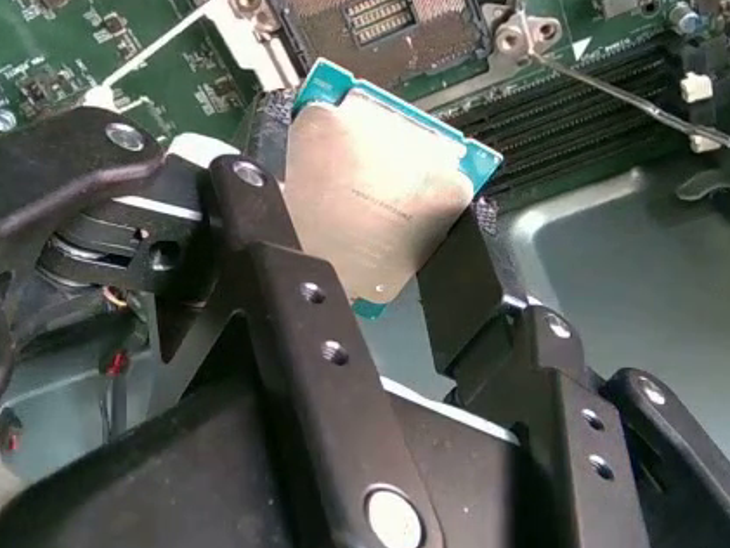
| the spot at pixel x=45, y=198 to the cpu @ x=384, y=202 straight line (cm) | 8.0 |
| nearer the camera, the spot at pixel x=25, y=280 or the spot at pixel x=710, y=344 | spot at pixel x=25, y=280 |
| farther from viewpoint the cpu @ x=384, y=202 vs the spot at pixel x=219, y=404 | cpu @ x=384, y=202 |
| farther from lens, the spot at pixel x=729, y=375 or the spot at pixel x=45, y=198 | spot at pixel x=729, y=375 |
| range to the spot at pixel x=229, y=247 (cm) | 9.4 |
